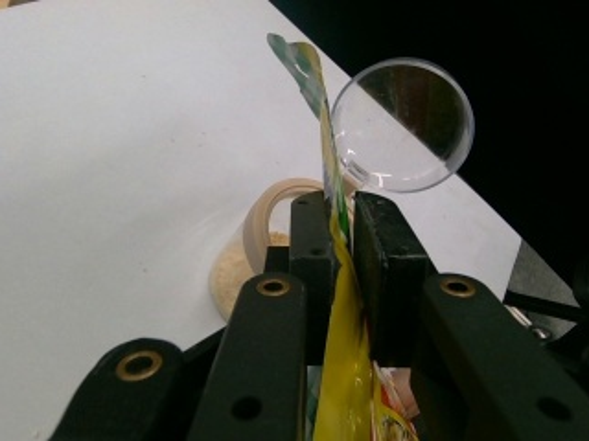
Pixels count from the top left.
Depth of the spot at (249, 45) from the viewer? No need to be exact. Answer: 43 centimeters
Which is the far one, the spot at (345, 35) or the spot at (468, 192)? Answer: The spot at (345, 35)
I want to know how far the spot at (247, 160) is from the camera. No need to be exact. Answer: 36 centimeters
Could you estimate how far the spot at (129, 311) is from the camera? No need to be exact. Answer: 26 centimeters
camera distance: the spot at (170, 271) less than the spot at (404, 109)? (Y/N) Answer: N
